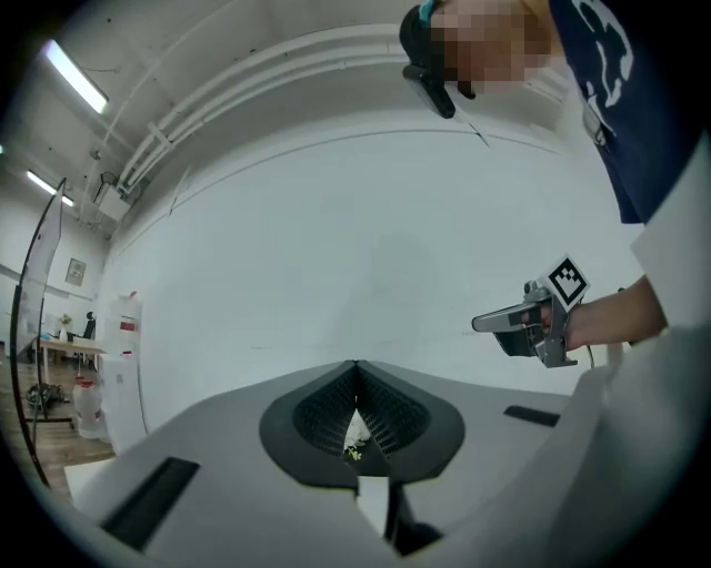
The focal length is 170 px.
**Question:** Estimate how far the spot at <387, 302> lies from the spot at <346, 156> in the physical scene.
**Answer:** The distance is about 76.8 cm.

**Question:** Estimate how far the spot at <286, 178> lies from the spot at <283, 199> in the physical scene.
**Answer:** The distance is about 16.2 cm.

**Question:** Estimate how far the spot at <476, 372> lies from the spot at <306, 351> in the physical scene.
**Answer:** The distance is about 55.0 cm.

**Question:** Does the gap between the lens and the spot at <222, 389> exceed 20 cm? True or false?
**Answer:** True

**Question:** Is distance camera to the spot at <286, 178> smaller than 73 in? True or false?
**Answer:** True

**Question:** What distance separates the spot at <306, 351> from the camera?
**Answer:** The spot at <306, 351> sits about 51.9 cm away.

